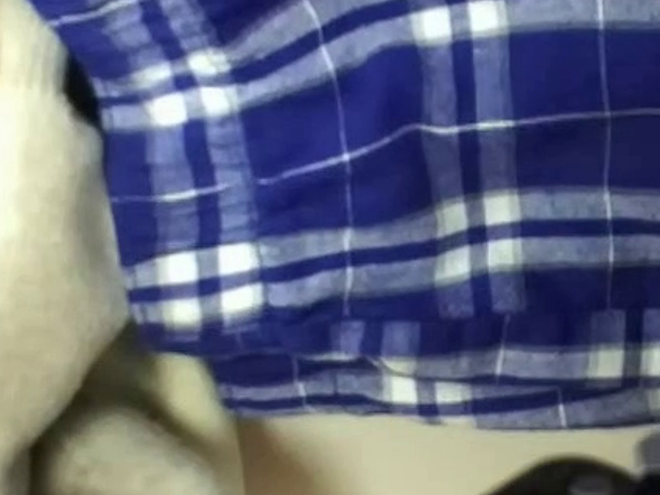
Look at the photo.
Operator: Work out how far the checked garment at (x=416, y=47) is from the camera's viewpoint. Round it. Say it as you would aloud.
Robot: Twenty-eight centimetres
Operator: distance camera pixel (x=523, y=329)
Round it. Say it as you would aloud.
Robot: Thirty-one centimetres
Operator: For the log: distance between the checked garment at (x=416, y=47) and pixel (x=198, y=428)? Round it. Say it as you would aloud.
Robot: Thirteen centimetres
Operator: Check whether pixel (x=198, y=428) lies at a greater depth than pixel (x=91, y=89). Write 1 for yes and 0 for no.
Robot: 1
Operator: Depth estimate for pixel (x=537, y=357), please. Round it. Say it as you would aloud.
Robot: Thirty-one centimetres
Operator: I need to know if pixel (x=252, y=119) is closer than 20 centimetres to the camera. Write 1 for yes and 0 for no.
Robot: 0
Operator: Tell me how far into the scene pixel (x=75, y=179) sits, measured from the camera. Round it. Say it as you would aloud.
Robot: Twenty-nine centimetres
